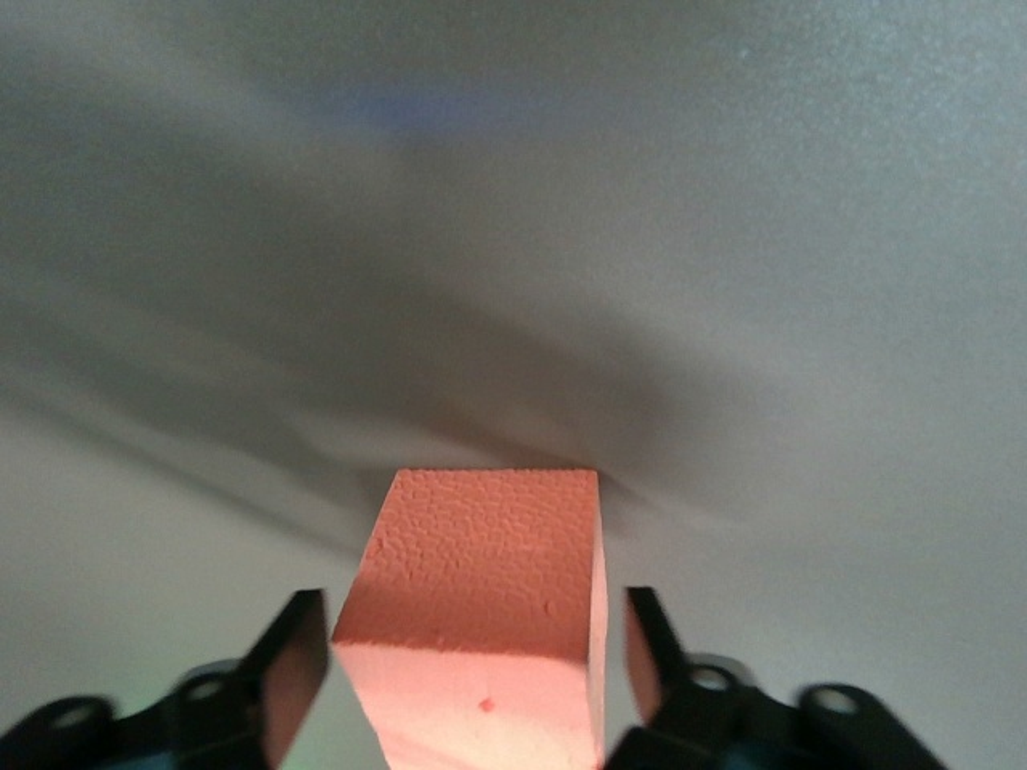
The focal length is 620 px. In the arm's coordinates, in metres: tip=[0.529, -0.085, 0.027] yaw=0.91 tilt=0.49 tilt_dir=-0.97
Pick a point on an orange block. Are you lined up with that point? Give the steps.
Orange block: at (483, 610)
Where the gripper would land: (476, 613)
Error right in the image ~ 0.006 m
Error up in the image ~ 0.024 m
Image right, in the arm's axes = (cos(yaw), sin(yaw)) = (cos(0.91), sin(0.91)) = (0.614, 0.790)
Image up, in the arm's axes = (-sin(yaw), cos(yaw)) = (-0.790, 0.614)
Move = error right * image right + error up * image up = 0.006 * (0.614, 0.790) + 0.024 * (-0.790, 0.614) = (-0.015, 0.019) m
New position = tip + move = (0.529, -0.085) + (-0.015, 0.019) = (0.514, -0.066) m
Length of the move = sqrt((-0.015)**2 + 0.019**2) = 0.024 m
Lined up (within 0.02 m)? 0.024 >= 0.02, so no
